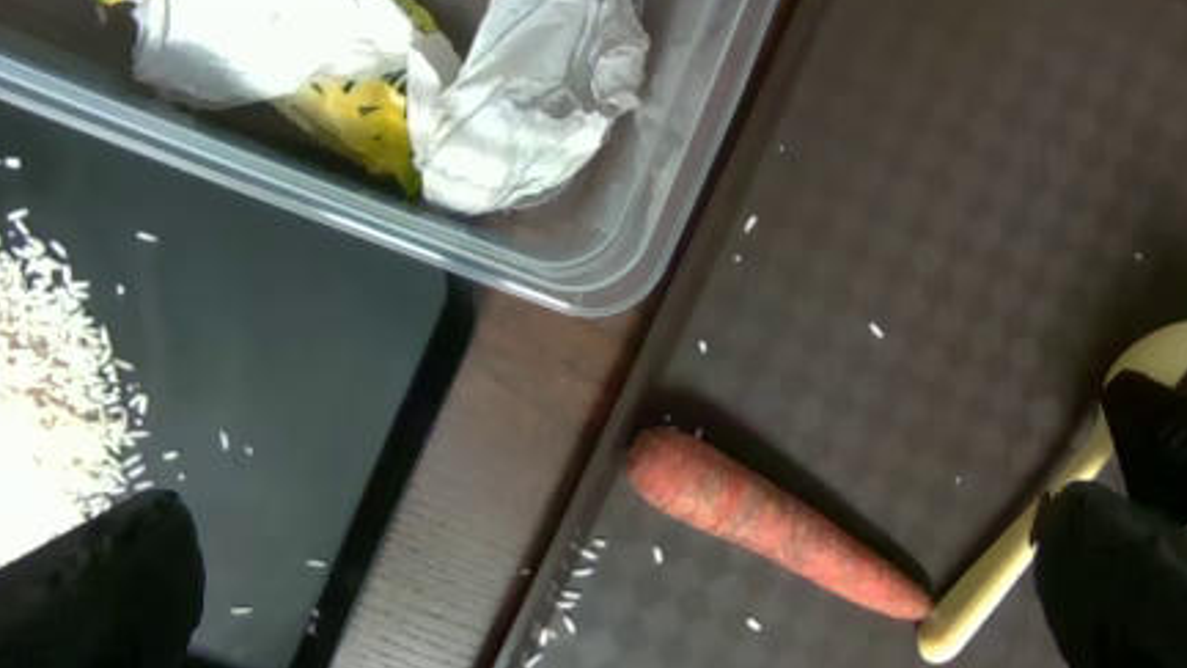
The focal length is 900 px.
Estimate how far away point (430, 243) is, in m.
0.208
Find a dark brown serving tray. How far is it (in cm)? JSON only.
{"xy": [1072, 152], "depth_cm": 33.5}
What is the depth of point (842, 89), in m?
0.320
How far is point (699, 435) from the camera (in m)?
0.318
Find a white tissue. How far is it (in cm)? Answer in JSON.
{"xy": [509, 125], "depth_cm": 26.0}
